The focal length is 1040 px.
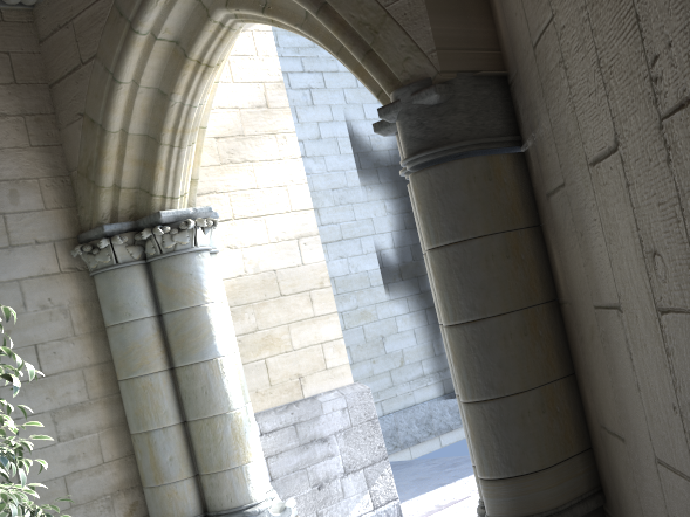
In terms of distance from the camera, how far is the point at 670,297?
1862 mm

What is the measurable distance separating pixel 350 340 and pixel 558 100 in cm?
564

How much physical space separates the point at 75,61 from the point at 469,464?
147 inches

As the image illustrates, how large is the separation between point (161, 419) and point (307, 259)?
1303 mm

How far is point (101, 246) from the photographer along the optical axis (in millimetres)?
4318

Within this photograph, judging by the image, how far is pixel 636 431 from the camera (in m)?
2.41

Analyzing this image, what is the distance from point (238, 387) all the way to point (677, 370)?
2746mm

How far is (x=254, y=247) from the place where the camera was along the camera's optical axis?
16.7ft

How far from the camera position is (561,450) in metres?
2.99

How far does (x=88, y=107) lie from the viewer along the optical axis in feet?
14.2

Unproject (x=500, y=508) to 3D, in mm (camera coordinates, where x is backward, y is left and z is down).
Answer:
(-2965, -452, 726)

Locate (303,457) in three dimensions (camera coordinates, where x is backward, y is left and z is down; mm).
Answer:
(-5009, 197, 966)

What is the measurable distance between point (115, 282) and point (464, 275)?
1.90m

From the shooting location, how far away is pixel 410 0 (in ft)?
9.87

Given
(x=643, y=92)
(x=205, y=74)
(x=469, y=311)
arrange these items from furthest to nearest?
(x=205, y=74) → (x=469, y=311) → (x=643, y=92)

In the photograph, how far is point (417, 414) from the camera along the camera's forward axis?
8.28 m

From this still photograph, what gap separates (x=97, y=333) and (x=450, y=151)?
2100 millimetres

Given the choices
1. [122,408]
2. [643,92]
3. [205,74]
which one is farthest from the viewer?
[122,408]

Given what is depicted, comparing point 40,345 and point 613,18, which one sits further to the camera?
point 40,345

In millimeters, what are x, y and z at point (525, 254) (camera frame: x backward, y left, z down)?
(-3053, -535, -12)

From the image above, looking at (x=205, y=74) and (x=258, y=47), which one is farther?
(x=258, y=47)

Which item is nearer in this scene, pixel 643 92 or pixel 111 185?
pixel 643 92

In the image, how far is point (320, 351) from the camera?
5247 millimetres
